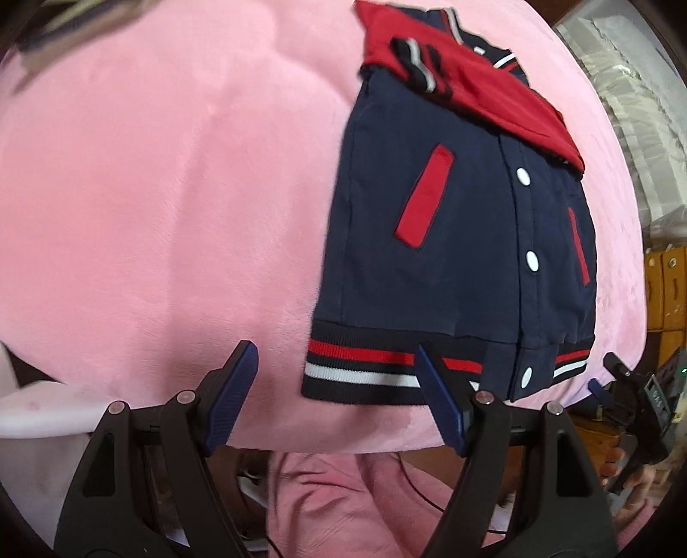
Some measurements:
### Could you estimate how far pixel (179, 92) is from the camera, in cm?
14.4

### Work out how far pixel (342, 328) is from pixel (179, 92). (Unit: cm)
22.6

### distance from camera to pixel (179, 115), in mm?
144

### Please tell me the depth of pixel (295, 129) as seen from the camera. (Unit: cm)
16.4

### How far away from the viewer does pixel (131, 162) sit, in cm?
13.4

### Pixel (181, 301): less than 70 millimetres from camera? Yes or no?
No

